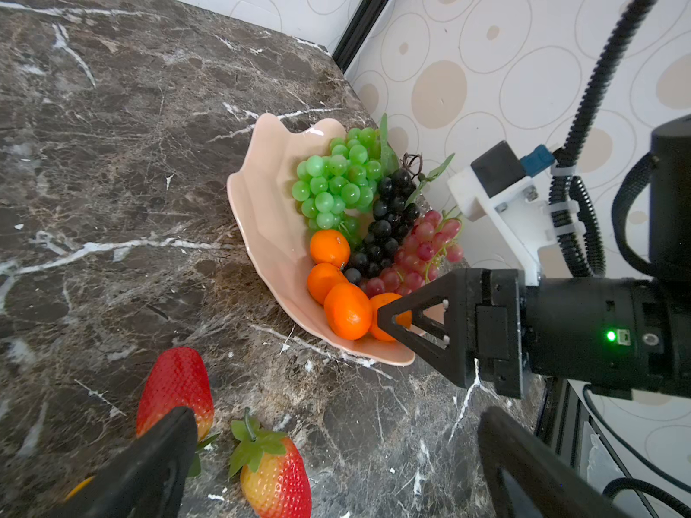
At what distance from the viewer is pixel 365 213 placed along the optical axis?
34.4 centimetres

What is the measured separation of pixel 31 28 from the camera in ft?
0.796

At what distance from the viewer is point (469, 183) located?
8.14 inches

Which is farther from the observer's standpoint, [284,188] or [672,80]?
[672,80]

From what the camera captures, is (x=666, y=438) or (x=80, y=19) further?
(x=666, y=438)

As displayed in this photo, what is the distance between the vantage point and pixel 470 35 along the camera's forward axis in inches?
19.25

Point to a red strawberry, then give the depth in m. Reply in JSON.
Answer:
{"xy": [176, 385], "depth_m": 0.169}

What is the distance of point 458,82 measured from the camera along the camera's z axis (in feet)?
1.702

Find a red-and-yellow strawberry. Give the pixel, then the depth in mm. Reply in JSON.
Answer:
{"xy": [280, 479], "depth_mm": 176}

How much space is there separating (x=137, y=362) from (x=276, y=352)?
0.097 meters

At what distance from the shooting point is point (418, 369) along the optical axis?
33.0cm

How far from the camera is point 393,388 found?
11.73 inches

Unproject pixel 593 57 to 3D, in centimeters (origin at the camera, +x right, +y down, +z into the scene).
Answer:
(34.0, -25.9, 40.7)

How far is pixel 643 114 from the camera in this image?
39.4 cm

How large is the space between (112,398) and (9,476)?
0.152 ft

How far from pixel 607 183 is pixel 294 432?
52.2 cm

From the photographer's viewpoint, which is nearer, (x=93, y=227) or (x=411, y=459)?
(x=93, y=227)

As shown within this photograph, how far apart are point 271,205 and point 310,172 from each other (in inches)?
1.89

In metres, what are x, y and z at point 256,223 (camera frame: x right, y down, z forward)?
(-0.077, -0.028, 0.247)
